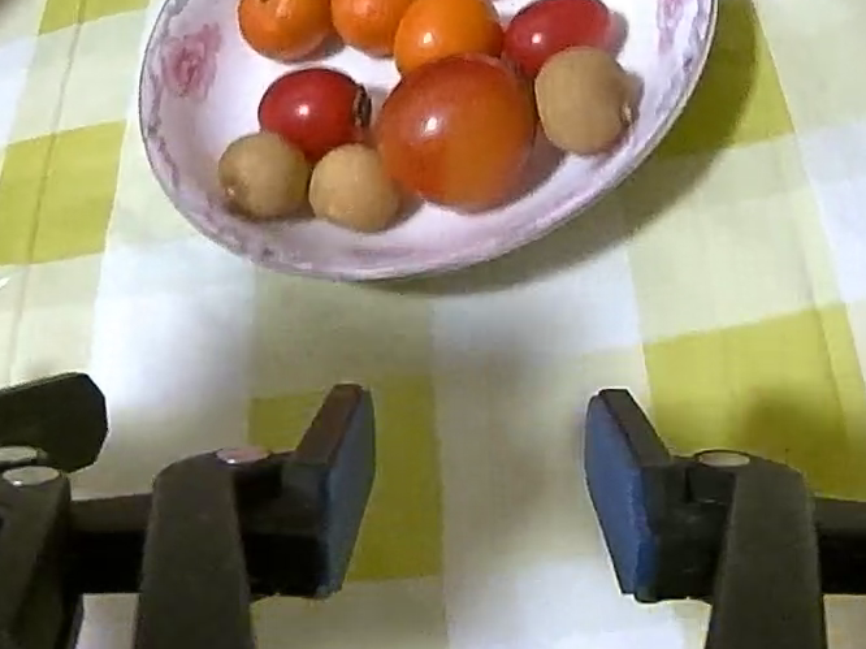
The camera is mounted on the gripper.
Measured in real life, the narrower of the tomato at 457,120 and the tan round fruit at 580,90 is the tan round fruit.
As the camera sees it, getting the tan round fruit at 580,90 to the red fruit at 550,26 takes a move of 0.2 inches left, 0.8 inches up and 0.9 inches forward.
Measured along the camera's axes, the move that sends the tomato at 457,120 to where the tan round fruit at 580,90 is comes to 1.3 inches right, 0.3 inches up and 0.2 inches forward.
